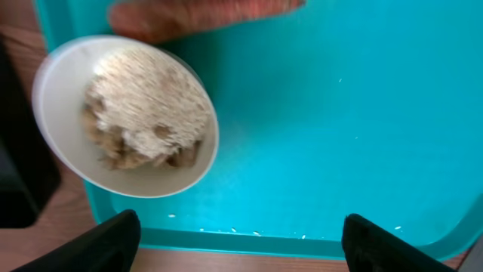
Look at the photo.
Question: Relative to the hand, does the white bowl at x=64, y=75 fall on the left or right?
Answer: left

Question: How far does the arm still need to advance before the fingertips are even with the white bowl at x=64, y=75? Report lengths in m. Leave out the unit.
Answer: 0.090

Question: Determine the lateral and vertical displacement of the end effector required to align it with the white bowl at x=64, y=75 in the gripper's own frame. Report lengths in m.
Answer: left: 0.116, up: 0.038

